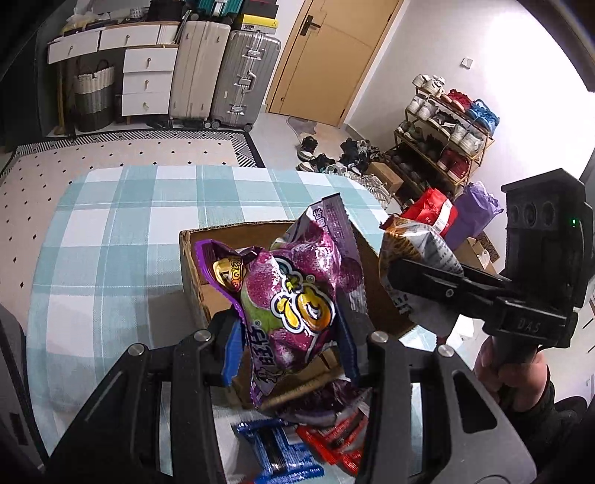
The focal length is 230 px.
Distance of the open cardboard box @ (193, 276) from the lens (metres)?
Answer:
0.20
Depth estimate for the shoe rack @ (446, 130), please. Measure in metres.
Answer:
1.43
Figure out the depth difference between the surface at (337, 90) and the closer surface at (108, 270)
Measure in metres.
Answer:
2.46
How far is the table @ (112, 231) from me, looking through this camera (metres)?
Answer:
0.31
